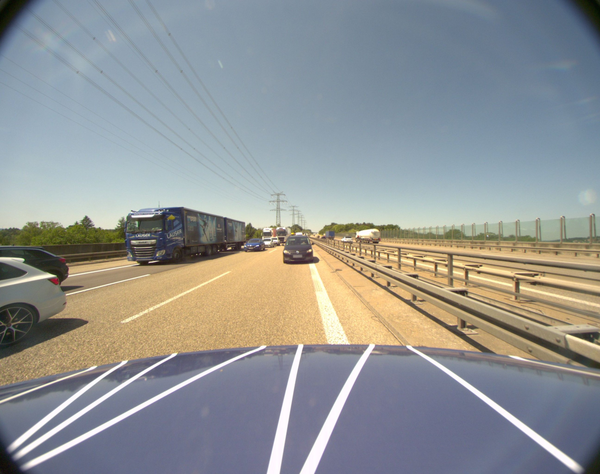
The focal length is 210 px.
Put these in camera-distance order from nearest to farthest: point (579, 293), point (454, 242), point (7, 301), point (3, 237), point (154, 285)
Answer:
point (7, 301), point (579, 293), point (154, 285), point (454, 242), point (3, 237)

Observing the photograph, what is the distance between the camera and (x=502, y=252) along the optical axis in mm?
23515

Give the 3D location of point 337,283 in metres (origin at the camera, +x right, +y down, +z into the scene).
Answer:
(1.28, 1.54, 7.37)

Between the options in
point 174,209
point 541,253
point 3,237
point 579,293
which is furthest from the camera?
point 3,237

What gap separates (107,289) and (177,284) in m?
2.49

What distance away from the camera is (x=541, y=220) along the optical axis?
69.7 ft

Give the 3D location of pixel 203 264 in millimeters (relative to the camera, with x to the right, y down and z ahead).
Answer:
(-6375, 1658, 13760)

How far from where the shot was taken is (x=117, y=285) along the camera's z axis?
27.2 feet

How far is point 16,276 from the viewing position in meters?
3.49

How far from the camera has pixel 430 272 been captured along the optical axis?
928 cm

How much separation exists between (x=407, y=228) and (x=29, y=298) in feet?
179

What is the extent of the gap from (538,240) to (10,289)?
33.7 metres

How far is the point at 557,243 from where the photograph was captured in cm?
1969

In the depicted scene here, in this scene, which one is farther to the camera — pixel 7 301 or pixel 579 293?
pixel 579 293

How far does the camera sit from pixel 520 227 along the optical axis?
76.1 ft

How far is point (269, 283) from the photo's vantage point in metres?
7.80

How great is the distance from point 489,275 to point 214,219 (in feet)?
66.3

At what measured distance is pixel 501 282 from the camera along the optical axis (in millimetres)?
4579

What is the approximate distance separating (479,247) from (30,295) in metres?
37.8

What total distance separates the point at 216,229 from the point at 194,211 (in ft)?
13.8

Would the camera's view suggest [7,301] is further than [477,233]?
No

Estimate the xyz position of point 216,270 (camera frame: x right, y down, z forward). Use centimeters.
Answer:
(-452, 165, 1125)
